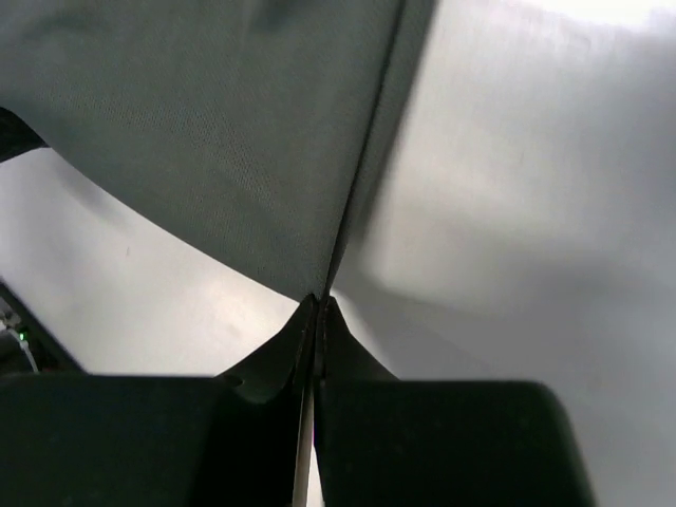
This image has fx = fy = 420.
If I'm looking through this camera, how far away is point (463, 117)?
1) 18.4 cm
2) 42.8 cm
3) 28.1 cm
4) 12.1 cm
4) 12.1 cm
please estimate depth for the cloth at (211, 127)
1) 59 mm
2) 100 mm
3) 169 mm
3) 169 mm
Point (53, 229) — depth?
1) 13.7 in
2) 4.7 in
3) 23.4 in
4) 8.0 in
1) 13.7 in
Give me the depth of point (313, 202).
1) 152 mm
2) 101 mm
1) 152 mm
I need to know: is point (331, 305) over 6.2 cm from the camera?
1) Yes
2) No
1) Yes
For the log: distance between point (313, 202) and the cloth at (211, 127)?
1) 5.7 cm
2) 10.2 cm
1) 5.7 cm
